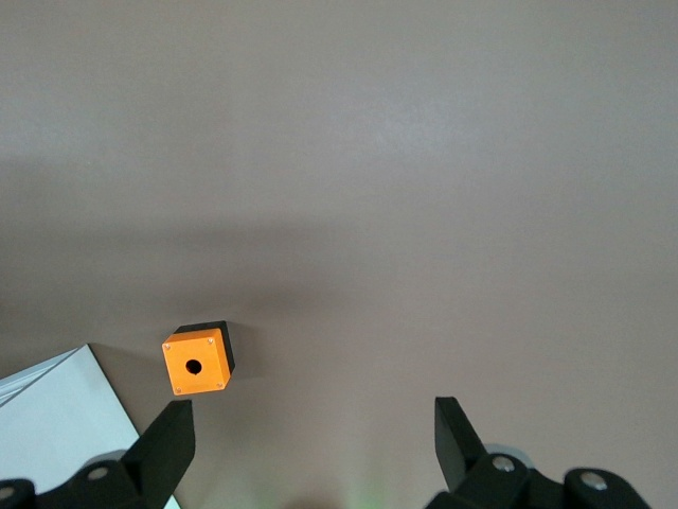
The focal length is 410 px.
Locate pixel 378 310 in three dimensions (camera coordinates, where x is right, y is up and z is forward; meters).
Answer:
(0.054, -0.079, 0.600)

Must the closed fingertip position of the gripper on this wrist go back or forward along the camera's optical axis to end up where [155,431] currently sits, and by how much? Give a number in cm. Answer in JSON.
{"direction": "back", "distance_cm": 3.8}

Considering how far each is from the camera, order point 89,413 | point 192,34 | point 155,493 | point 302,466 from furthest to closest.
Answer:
point 302,466 > point 89,413 > point 192,34 > point 155,493

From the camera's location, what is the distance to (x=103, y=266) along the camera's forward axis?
0.582m

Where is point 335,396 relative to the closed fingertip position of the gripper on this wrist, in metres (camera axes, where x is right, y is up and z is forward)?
(0.001, -0.155, 0.466)

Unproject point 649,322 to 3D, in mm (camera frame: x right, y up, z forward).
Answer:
(461, -100, 607)

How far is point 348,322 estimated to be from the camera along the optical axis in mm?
604

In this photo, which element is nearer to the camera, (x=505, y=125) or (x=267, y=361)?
(x=505, y=125)

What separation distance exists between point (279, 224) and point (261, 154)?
97 millimetres

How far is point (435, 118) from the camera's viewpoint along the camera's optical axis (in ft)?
1.778

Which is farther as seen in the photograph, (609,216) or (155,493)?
(609,216)

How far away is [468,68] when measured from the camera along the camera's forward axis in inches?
20.82

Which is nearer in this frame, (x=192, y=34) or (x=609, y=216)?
(x=192, y=34)

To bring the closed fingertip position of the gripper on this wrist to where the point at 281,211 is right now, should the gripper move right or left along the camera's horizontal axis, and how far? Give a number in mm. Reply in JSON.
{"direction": "left", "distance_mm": 73}

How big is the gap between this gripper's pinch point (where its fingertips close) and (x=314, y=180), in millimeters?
428

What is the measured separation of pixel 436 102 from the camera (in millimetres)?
538

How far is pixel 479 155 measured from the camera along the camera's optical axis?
553 millimetres

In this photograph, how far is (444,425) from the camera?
0.136 metres

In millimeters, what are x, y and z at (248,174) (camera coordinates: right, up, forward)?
(-126, 111, 556)

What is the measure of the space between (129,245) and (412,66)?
0.456 metres

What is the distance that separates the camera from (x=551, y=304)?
60.0 centimetres

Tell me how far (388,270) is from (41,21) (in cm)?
55.0

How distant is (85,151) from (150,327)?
260 mm

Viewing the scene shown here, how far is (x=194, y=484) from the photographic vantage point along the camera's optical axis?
0.662 m

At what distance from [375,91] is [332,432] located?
1.664ft

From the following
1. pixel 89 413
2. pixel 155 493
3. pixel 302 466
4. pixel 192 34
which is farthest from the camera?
pixel 302 466

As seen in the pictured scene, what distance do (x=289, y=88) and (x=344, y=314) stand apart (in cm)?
31.9
